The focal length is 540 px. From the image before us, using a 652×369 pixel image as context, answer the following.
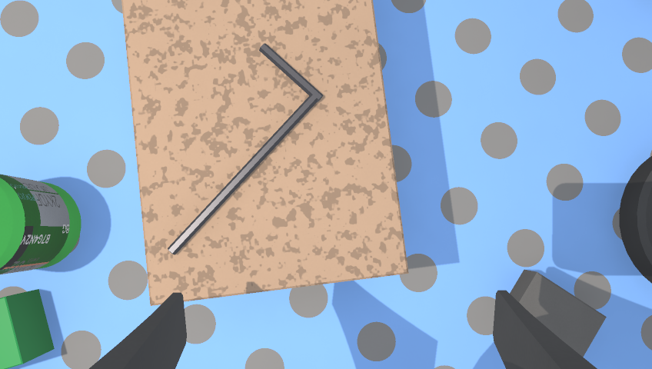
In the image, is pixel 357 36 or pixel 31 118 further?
pixel 31 118

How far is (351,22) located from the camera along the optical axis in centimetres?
21.4

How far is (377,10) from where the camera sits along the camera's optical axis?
1.040 ft

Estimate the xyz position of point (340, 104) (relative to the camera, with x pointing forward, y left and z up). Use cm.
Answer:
(21.1, -0.6, 3.1)

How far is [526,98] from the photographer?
12.44 inches

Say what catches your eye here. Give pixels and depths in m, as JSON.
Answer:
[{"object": "box", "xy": [230, 114], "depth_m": 0.209}, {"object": "block", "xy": [558, 310], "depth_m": 0.287}, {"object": "hex key", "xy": [261, 152], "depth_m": 0.205}]

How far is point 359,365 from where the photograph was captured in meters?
0.300

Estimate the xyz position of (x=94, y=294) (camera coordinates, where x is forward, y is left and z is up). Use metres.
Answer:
(0.298, 0.127, -0.061)

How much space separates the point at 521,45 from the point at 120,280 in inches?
10.50

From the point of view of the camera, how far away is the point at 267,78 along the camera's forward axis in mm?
211

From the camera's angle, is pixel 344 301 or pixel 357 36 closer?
pixel 357 36

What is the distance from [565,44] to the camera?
1.048 feet

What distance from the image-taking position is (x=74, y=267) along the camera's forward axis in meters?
0.298

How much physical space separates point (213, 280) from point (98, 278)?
12.7 centimetres

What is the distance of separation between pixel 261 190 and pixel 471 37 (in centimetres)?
18.0

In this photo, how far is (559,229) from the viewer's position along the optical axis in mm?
310

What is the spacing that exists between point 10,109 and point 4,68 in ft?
0.080

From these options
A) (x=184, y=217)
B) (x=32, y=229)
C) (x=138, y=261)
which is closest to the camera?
(x=184, y=217)
